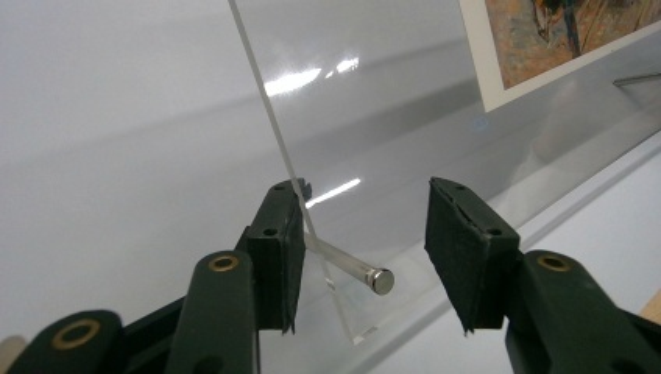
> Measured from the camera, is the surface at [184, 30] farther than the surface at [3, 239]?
yes
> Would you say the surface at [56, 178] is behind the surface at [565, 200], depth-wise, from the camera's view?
no
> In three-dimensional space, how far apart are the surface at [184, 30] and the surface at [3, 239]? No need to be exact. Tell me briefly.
Around 171mm, point to point.
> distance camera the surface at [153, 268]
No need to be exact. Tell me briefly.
Depth: 138mm.
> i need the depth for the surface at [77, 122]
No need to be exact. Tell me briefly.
178mm or so.
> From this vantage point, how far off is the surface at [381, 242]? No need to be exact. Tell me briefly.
Roughly 170mm from the viewpoint.
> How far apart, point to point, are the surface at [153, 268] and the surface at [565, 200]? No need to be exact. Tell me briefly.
I'd say 224mm.
